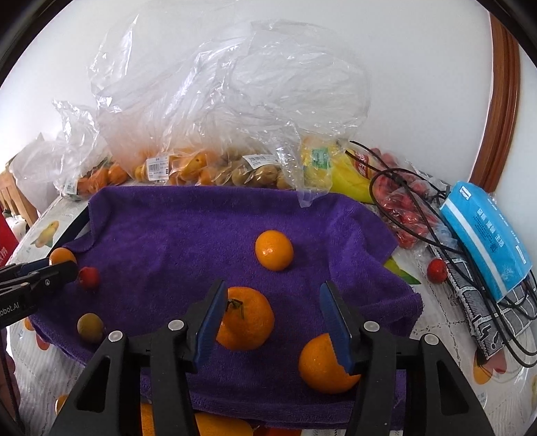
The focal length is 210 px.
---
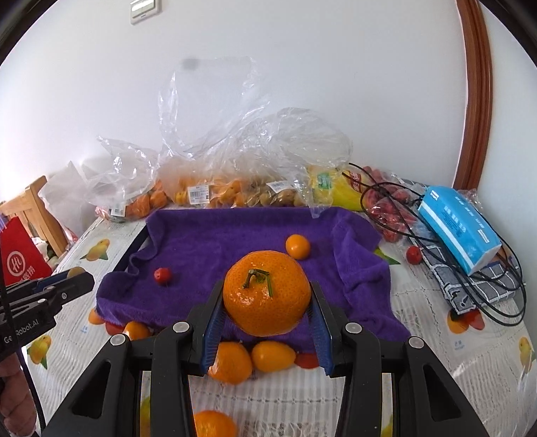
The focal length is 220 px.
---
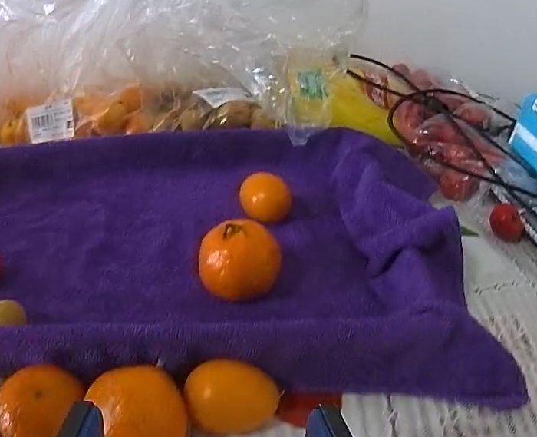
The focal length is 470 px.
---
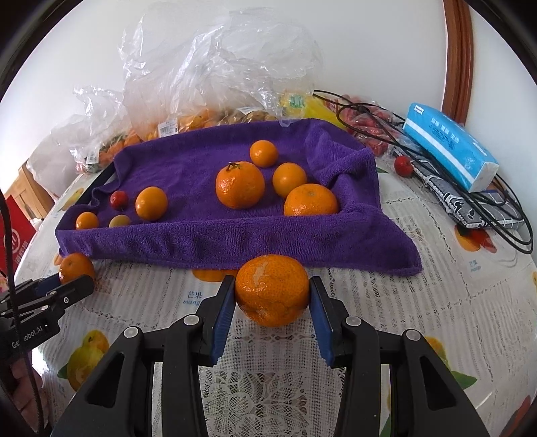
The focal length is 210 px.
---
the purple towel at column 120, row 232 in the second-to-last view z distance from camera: 30 cm.
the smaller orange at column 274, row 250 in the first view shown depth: 17 cm.
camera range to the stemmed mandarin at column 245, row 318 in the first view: 11 cm.
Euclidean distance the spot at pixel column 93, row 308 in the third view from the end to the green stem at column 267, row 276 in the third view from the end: 31 cm.
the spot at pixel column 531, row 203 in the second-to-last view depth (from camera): 33 cm.
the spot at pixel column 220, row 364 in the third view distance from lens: 19 cm.
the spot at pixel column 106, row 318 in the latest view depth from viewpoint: 12 cm.
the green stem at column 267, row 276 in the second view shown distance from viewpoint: 10 cm.
